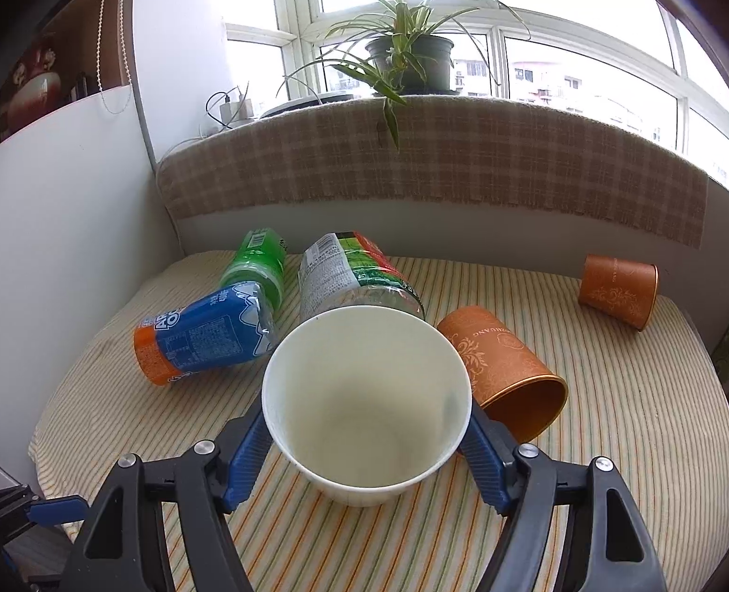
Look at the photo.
<question>How far from the camera would you say the spot at (460, 278) is? Answer in a sentence.</question>
<answer>Along the camera's viewing axis, the spot at (460, 278) is 30.7 centimetres out.</answer>
<question>Can you estimate how far the spot at (460, 278) is from the spot at (291, 518)? Answer in a sentence.</question>
<answer>In the real scene, the spot at (291, 518) and the spot at (460, 278) are separated by 27.7 centimetres, point to point.</answer>
<question>Give the depth of the spot at (131, 249) relative to the camera. Answer in a sentence.</question>
<answer>The camera sees the spot at (131, 249) at a depth of 41.1 centimetres.</answer>
<question>How far apart, point to point, are the spot at (332, 371) and the spot at (483, 219)? Answer in a sentence.</question>
<answer>Going straight from the spot at (332, 371) to the spot at (483, 219) covers 29.3 centimetres.</answer>
<question>what depth is the spot at (332, 371) at
Answer in a sentence.</question>
<answer>The range from the camera to the spot at (332, 371) is 13.2 centimetres.</answer>
